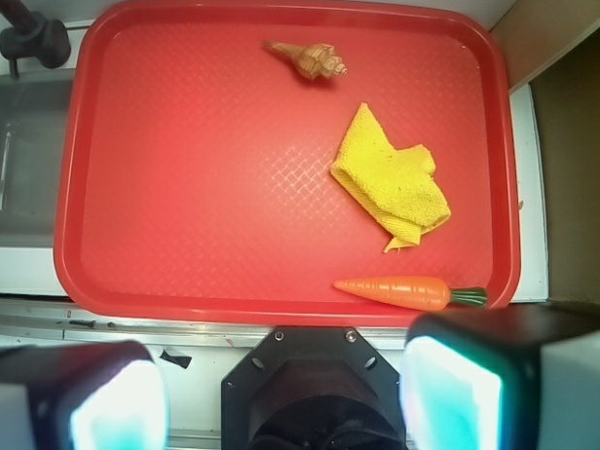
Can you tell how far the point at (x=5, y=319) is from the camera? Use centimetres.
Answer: Maybe 27.3 cm.
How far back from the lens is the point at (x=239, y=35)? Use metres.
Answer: Its depth is about 0.304 m.
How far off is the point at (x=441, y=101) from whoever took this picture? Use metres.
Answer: It's roughly 0.311 m from the lens.
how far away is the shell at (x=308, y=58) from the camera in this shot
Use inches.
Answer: Depth: 10.9 in.
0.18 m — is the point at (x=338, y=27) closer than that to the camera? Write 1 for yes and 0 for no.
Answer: 0
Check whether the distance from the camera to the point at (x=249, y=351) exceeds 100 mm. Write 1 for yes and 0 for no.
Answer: 1
